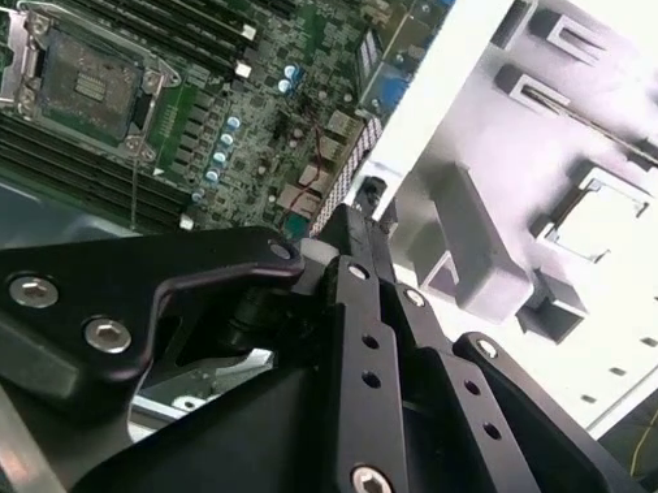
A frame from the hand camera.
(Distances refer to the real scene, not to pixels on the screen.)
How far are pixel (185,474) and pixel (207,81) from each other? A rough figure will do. 12 inches.
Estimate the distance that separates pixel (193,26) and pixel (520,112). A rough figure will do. 9 inches.
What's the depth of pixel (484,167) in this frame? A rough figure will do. 14 inches.
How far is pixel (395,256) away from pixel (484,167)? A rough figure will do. 4 inches.
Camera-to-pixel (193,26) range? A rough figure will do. 12 inches.
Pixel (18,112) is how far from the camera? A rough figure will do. 13 inches.
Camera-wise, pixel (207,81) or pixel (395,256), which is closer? Pixel (207,81).
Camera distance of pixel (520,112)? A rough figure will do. 14 inches.
